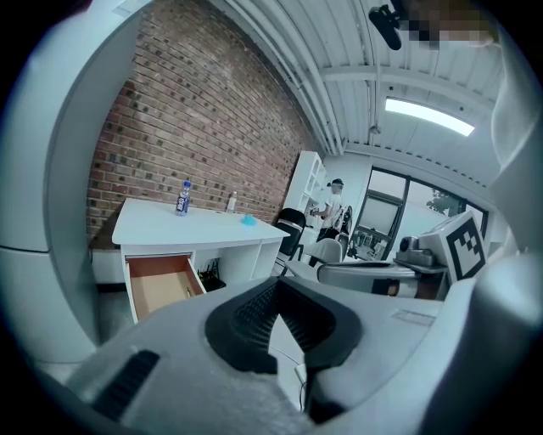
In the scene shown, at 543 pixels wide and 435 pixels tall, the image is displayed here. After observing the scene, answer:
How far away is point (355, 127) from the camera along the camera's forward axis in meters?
1.983

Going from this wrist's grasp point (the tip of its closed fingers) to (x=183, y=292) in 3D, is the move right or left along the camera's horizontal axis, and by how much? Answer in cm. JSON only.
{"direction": "left", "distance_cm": 43.1}

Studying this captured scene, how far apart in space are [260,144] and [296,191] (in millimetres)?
875

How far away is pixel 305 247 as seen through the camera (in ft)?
4.910

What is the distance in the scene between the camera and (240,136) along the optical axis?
43.35 inches

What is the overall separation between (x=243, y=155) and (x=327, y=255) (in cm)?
142.5

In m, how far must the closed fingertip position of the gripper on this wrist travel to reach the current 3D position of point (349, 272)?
0.065

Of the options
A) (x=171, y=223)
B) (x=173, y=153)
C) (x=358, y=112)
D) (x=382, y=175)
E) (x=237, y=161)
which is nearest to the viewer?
(x=171, y=223)

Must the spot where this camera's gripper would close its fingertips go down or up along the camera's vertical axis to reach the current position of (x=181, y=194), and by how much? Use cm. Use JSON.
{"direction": "up", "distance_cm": 17.0}

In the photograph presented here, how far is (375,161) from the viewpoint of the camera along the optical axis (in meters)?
2.401

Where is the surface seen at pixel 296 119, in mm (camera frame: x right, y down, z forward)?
(325, -1443, 1658)

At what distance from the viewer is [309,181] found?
1.900 meters

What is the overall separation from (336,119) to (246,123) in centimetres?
192.8

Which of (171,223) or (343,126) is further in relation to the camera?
(343,126)

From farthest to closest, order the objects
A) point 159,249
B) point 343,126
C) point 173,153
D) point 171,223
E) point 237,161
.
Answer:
point 343,126 > point 237,161 > point 173,153 > point 171,223 > point 159,249

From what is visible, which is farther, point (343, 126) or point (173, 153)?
point (343, 126)

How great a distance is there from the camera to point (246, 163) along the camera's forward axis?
1.278 metres

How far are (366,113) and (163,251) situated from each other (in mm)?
2918

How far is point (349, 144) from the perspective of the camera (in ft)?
8.494

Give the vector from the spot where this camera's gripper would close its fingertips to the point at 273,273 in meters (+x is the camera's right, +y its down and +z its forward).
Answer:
(-0.026, 0.787, 1.628)

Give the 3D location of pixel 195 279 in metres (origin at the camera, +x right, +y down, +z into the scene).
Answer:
(-0.360, 0.295, 0.494)

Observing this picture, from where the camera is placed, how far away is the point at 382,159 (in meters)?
2.179

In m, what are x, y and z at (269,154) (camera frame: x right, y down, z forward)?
(-0.068, -0.750, 1.489)

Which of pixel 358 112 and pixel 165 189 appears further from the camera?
pixel 358 112

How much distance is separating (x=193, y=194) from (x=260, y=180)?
801mm

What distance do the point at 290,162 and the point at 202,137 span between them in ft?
4.440

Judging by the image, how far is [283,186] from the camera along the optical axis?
1.954 meters
